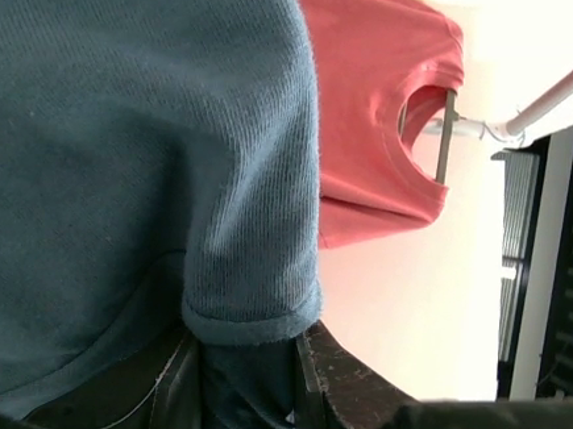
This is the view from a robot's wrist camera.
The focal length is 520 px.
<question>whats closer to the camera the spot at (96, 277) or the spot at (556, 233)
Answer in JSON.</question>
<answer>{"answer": "spot at (96, 277)"}</answer>
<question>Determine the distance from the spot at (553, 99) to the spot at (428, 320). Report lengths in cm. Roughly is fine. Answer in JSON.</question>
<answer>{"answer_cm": 39}</answer>
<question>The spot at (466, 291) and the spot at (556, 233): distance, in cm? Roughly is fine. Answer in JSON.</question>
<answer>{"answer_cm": 351}</answer>
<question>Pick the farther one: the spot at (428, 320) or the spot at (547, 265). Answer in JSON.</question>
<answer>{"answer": "spot at (547, 265)"}</answer>
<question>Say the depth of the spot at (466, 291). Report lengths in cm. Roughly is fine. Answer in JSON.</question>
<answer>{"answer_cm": 80}</answer>
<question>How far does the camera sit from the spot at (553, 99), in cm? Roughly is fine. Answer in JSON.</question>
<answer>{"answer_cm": 53}</answer>
